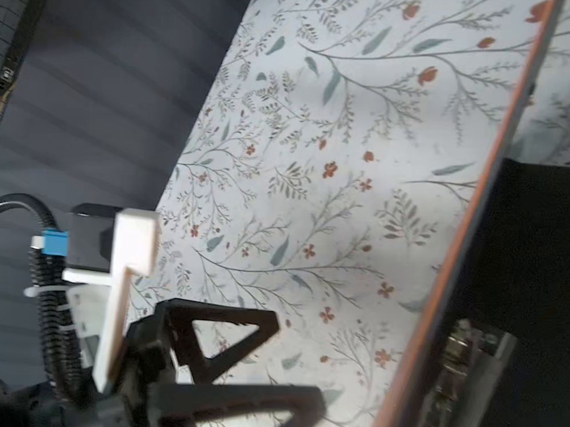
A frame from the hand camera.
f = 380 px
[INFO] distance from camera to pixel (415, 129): 14.2 in.
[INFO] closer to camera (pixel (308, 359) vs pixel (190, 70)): Pixel (308, 359).
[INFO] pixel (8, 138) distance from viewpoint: 18.9 in.
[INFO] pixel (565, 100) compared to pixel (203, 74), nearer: Pixel (565, 100).
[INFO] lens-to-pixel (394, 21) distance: 16.4 in.
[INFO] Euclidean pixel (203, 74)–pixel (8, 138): 12.6 in.
